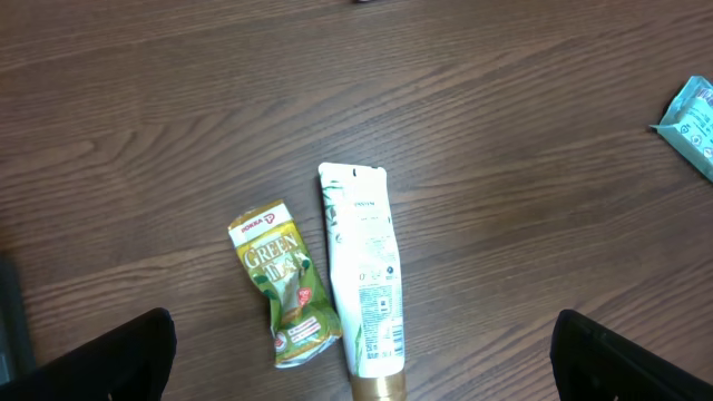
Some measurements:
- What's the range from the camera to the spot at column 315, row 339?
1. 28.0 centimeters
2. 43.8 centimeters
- 1
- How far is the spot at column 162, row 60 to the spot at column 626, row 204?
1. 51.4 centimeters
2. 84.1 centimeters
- 1
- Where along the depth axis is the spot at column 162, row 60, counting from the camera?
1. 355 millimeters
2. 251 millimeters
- 1
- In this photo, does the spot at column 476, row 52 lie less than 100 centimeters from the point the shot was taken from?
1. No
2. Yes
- 2
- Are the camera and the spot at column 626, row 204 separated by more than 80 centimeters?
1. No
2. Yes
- 1
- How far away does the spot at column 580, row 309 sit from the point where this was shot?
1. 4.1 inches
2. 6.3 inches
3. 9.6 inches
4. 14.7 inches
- 4
